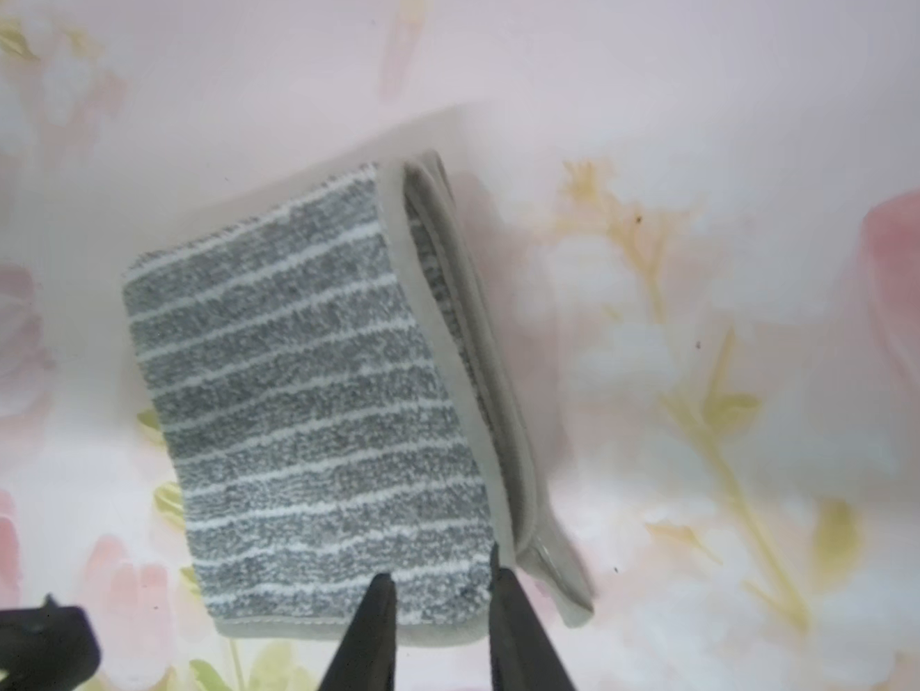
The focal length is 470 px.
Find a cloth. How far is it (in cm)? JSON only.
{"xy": [312, 330], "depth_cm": 15.9}
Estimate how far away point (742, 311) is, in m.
0.139
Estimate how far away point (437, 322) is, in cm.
14.4
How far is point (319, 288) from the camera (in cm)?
15.6
